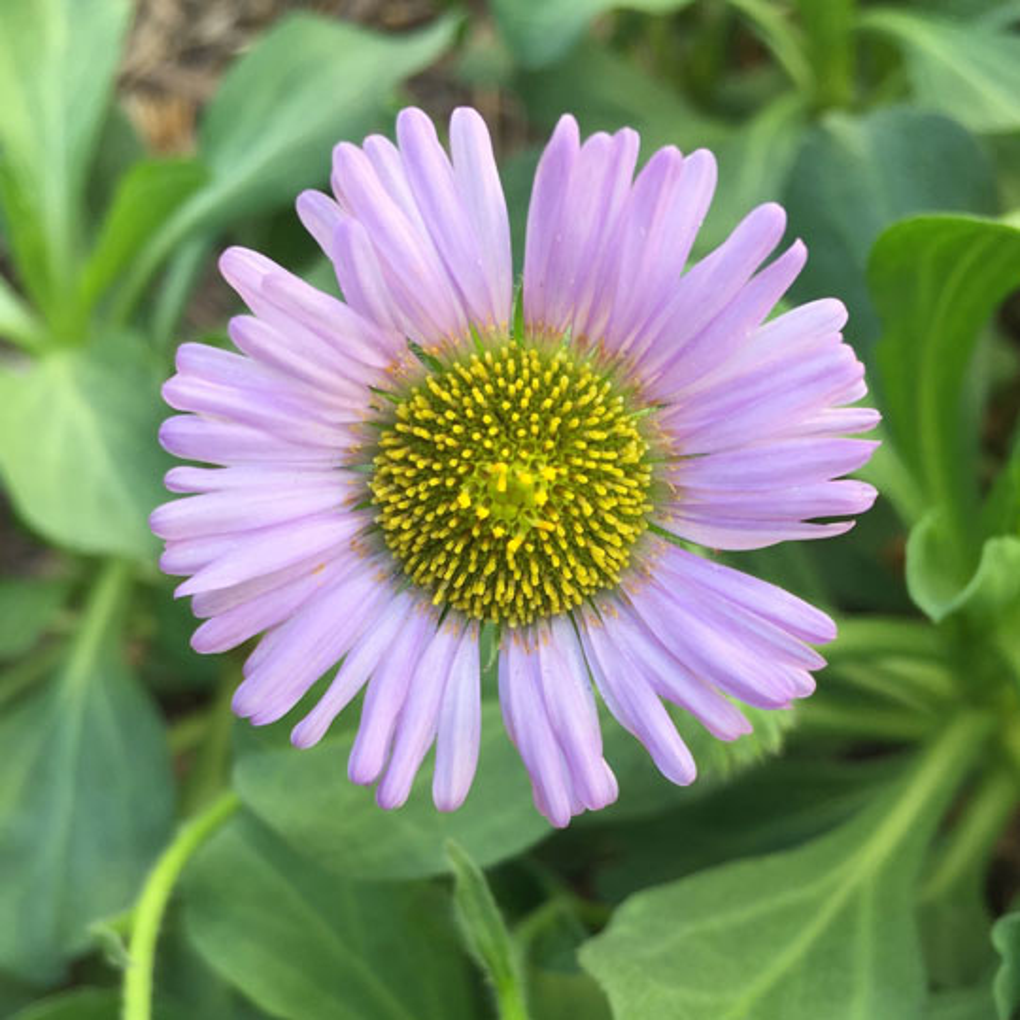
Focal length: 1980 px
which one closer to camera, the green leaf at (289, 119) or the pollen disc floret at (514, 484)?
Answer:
Should be the pollen disc floret.
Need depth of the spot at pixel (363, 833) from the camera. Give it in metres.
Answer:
Roughly 0.119 m.
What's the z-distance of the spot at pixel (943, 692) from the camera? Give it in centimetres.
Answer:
The spot at pixel (943, 692) sits about 13.0 cm away.
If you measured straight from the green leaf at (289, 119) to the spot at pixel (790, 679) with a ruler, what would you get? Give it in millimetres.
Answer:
Around 66 mm, point to point.
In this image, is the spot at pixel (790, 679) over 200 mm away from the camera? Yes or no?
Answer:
No.
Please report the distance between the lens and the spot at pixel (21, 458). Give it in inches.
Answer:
The depth is 5.2 in.
